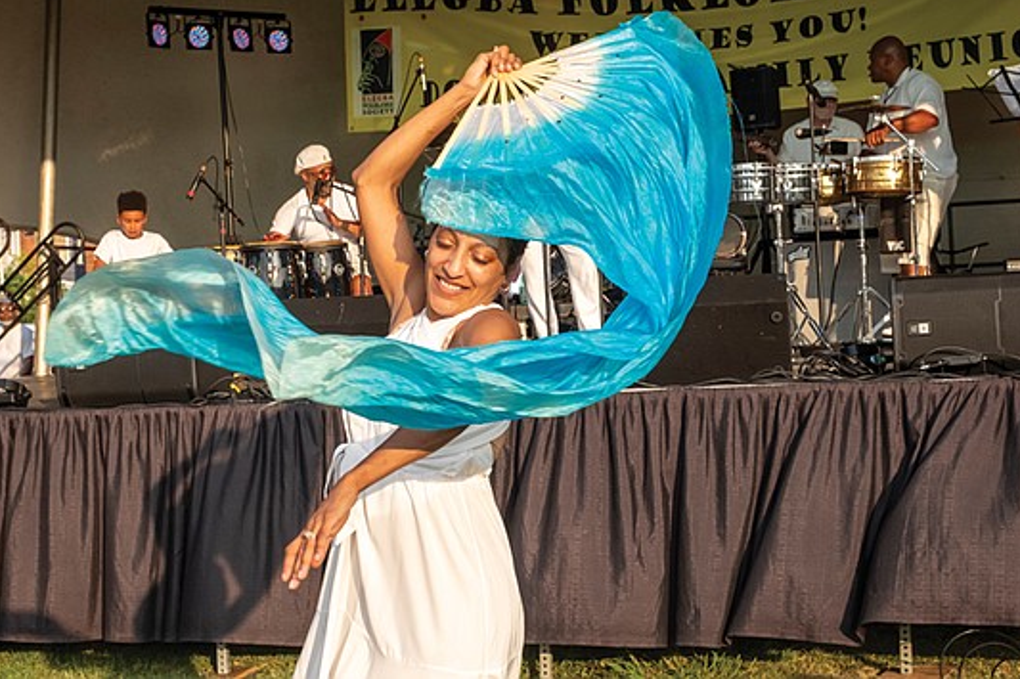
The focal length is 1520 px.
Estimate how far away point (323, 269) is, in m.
8.89
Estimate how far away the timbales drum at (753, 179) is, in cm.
909.4
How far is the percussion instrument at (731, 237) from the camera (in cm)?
943.0
